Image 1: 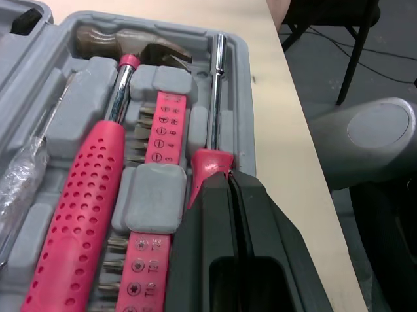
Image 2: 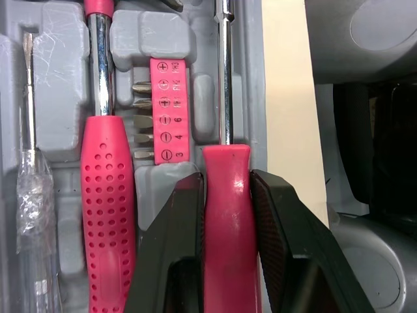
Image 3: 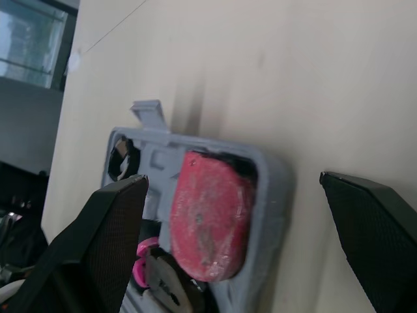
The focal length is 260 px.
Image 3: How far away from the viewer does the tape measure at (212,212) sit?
0.122 m
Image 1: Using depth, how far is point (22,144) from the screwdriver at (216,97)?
0.100 m
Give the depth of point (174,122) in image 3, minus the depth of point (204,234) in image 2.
0.124 m
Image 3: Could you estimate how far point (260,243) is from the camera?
0.105 m
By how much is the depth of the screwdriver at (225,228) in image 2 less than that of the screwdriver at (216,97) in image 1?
0.065 m
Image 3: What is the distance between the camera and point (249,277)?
0.106 m
